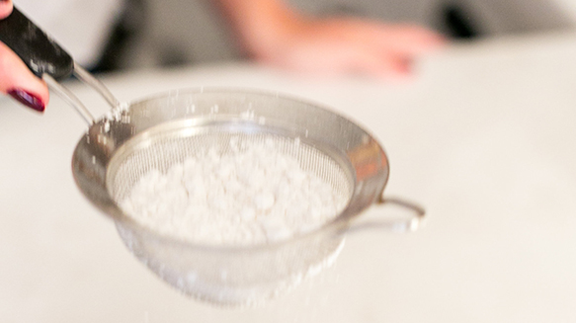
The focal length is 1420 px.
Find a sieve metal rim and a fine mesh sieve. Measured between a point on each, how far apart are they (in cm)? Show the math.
Sieve metal rim: pixel (121, 124), depth ≈ 55.4 cm
Fine mesh sieve: pixel (222, 128), depth ≈ 57.8 cm
Offset in the image plane ≈ 3.8 cm
Depth offset = 57.8 − 55.4 = 2.4 cm
Distance = √(offset in the image plane² + depth offset²) = √(3.8² + 2.4²) = 4.5 cm
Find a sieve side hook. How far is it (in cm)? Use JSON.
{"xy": [394, 221], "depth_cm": 53.7}
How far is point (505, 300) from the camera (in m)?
0.77
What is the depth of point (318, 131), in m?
0.57
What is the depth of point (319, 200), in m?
0.56
